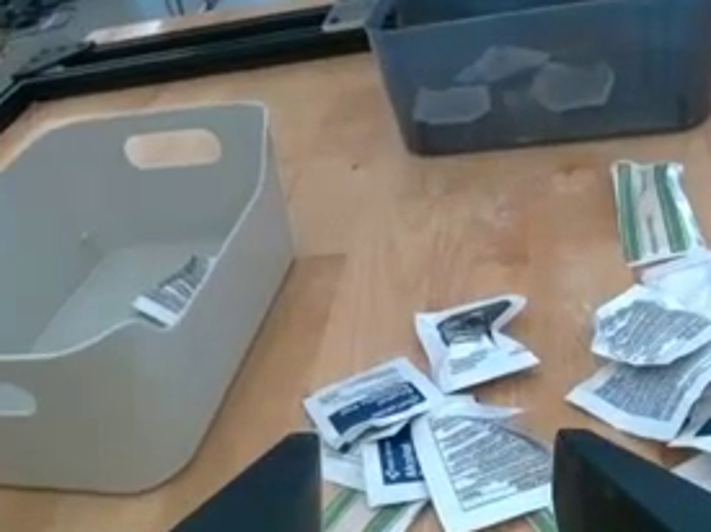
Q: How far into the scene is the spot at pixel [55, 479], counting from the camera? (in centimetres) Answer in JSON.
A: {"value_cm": 32.8}
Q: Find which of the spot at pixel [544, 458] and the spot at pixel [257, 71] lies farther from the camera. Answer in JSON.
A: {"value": "spot at pixel [257, 71]"}
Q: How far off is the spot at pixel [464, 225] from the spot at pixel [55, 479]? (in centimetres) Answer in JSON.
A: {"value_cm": 23.0}
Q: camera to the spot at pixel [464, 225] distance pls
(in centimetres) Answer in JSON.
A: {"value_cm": 43.4}
